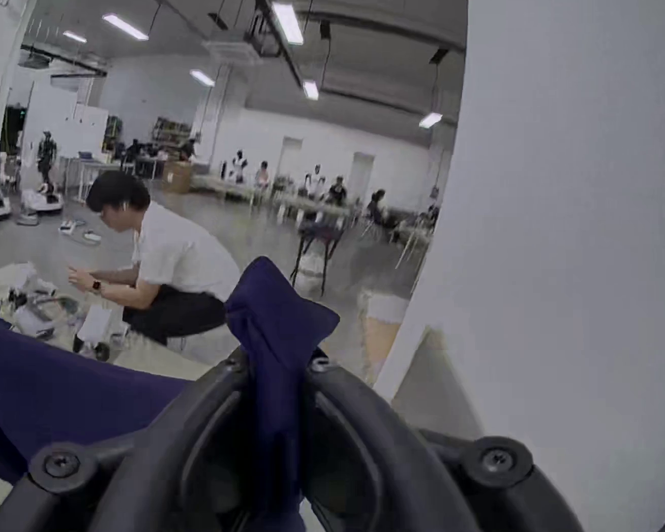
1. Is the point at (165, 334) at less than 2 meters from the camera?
Yes
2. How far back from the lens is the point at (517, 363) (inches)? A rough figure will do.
21 inches or so.
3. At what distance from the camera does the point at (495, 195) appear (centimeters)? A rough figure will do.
Its depth is about 80 centimeters.
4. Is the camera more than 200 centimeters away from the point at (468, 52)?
No
